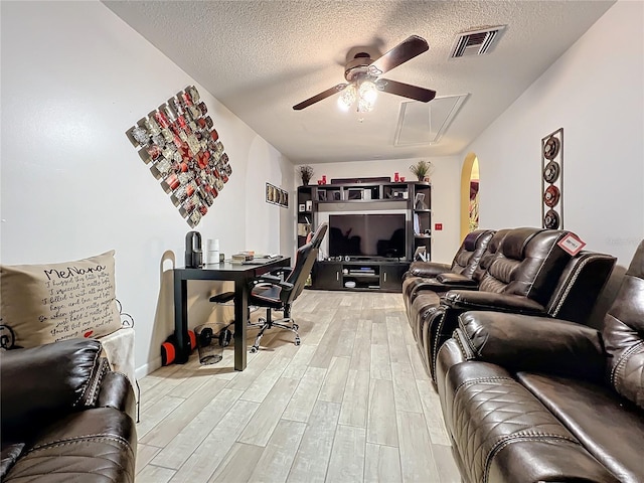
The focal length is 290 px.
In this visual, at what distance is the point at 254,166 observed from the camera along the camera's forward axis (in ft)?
12.3

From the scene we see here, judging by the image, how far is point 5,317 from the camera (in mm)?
1122

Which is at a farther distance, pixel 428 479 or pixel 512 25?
pixel 512 25

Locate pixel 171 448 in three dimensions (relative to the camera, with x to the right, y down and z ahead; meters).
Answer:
(-0.69, 0.95, 1.32)

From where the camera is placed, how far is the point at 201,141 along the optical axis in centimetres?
259

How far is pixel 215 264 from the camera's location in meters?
2.52

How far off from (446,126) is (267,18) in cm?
263

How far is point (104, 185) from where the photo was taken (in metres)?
1.72

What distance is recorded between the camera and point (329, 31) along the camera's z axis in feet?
6.19

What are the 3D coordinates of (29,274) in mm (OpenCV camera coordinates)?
(-1196, 134, 1175)

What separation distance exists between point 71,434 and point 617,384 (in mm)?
1713

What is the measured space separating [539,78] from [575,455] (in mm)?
2923

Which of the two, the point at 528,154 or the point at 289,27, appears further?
the point at 528,154

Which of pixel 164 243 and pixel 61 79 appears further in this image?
pixel 164 243

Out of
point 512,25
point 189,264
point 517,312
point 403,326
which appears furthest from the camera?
point 403,326

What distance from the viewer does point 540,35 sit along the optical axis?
6.37 ft

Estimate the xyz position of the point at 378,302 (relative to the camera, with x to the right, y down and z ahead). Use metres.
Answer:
(0.82, 0.88, 4.15)

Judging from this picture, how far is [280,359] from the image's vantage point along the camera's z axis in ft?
7.45

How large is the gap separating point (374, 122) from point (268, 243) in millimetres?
2174

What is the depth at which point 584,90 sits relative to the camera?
1.93m

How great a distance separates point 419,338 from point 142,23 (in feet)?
9.28

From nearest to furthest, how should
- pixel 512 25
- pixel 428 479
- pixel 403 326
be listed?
pixel 428 479 → pixel 512 25 → pixel 403 326

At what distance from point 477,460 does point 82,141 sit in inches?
88.5
